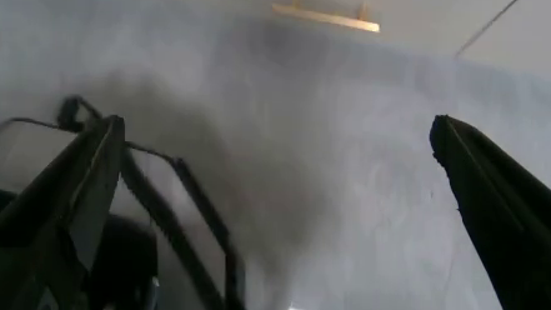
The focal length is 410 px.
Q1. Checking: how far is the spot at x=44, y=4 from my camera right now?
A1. ~29.3 inches

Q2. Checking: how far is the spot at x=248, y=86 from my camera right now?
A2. ~28.2 inches

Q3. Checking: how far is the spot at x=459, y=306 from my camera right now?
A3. ~27.7 inches

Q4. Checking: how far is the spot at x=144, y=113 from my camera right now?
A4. ~29.8 inches

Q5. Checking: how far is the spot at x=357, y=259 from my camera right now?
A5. ~28.4 inches

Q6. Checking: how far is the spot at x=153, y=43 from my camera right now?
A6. ~28.6 inches

